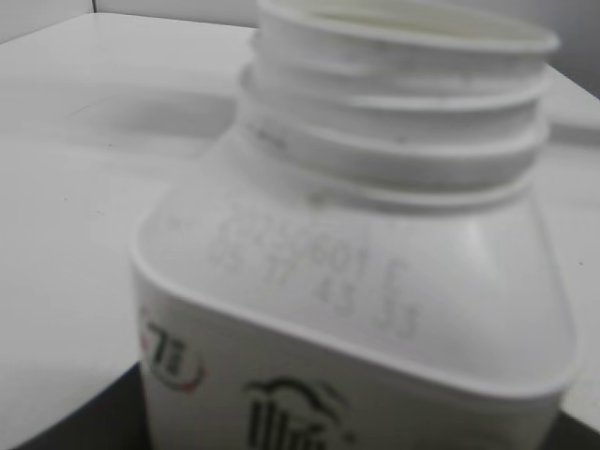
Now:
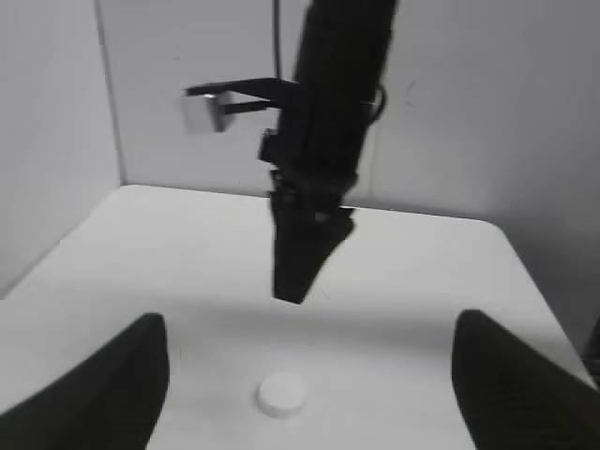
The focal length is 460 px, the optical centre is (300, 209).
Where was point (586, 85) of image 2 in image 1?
out of view
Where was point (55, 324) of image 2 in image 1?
[2, 96]
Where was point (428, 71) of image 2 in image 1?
out of view
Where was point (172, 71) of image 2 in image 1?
out of view
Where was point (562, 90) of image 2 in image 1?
out of view
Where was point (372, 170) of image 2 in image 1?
out of view
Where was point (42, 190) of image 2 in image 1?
out of view
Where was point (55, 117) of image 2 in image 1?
out of view
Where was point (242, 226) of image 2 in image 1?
[243, 41]
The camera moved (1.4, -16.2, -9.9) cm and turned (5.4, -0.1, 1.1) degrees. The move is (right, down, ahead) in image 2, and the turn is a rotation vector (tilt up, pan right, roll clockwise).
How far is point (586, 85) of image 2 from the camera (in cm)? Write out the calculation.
Match in image 1: out of view, so can't triangulate
Estimated depth ≈ 59.4 cm
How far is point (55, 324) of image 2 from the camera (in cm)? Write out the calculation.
Match in image 1: (2, 96)
Lens distortion: small
Without the rotation = (2, 96) rotated by (-5.4, 0.1, -1.1) degrees = (7, 147)
Parallax in y = 147 − 324 = -177 px
Pixels from centre = 147 − 209 = -62 px
Depth = (focal length × move down − pixels from centre × move ahead) ÷ parallax = (460 × (-16.2) − (-62) × (-9.9)) ÷ (-177) = (-7452 − 613.8) ÷ (-177) = -8065.8 ÷ (-177) = 45.6 cm
